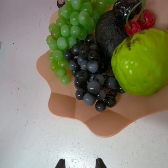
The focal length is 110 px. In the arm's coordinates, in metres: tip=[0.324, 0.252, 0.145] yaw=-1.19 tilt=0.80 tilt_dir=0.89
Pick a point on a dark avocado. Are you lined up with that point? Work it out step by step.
Dark avocado: at (108, 34)
Going straight down, the gripper lands at: (110, 143)
Gap right in the image ≈ 0.019 m
Gap up in the image ≈ 0.160 m
Image right, in the arm's axes = (cos(yaw), sin(yaw)) = (cos(-1.19), sin(-1.19)) = (0.372, -0.928)
Image up, in the arm's axes = (-sin(yaw), cos(yaw)) = (0.928, 0.372)
Move = gap right × image right + gap up × image up = 0.019 × (0.372, -0.928) + 0.160 × (0.928, 0.372) = (0.156, 0.042) m
Target = tip + move = (0.324, 0.252) + (0.156, 0.042) = (0.480, 0.294) m
Distance to move = √(0.156² + 0.042²) = 0.162 m
Lined up (within 0.02 m)? 0.162 ≥ 0.02, so no
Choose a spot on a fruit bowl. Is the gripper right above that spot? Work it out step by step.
Fruit bowl: at (99, 125)
Going straight down, the gripper lands at: (110, 143)
Gap right in the image ≈ -0.002 m
Gap up in the image ≈ 0.030 m
Image right, in the arm's axes = (cos(yaw), sin(yaw)) = (cos(-1.19), sin(-1.19)) = (0.372, -0.928)
Image up, in the arm's axes = (-sin(yaw), cos(yaw)) = (0.928, 0.372)
Move = gap right × image right + gap up × image up = -0.002 × (0.372, -0.928) + 0.030 × (0.928, 0.372) = (0.027, 0.013) m
Target = tip + move = (0.324, 0.252) + (0.027, 0.013) = (0.351, 0.265) m
Distance to move = √(0.027² + 0.013²) = 0.030 m
Lined up (within 0.02 m)? 0.030 ≥ 0.02, so no
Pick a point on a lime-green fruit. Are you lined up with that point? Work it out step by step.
Lime-green fruit: at (145, 64)
Going straight down, the gripper lands at: (110, 143)
Gap right in the image ≈ 0.060 m
Gap up in the image ≈ 0.088 m
Image right, in the arm's axes = (cos(yaw), sin(yaw)) = (cos(-1.19), sin(-1.19)) = (0.372, -0.928)
Image up, in the arm's axes = (-sin(yaw), cos(yaw)) = (0.928, 0.372)
Move = gap right × image right + gap up × image up = 0.060 × (0.372, -0.928) + 0.088 × (0.928, 0.372) = (0.104, -0.023) m
Target = tip + move = (0.324, 0.252) + (0.104, -0.023) = (0.428, 0.229) m
Distance to move = √(0.104² + (-0.023)²) = 0.107 m
Lined up (within 0.02 m)? 0.107 ≥ 0.02, so no
